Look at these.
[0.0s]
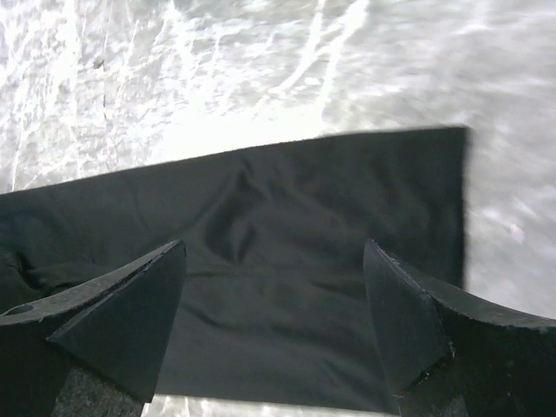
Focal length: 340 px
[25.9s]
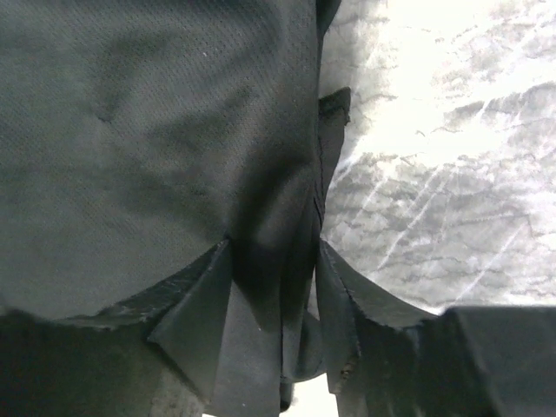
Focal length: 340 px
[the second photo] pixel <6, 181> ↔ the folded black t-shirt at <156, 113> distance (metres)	0.099
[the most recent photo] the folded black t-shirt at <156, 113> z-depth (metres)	0.135
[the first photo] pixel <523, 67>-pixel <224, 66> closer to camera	pixel <523, 67>
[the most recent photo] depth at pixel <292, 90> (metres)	0.114
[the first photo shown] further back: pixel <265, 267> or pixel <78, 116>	pixel <78, 116>
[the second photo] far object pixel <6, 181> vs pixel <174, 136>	pixel <6, 181>
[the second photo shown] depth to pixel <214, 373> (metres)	0.111
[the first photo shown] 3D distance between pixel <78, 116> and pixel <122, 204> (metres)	0.097
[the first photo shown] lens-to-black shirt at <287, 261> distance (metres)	0.273
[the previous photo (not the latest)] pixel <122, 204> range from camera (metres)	0.317
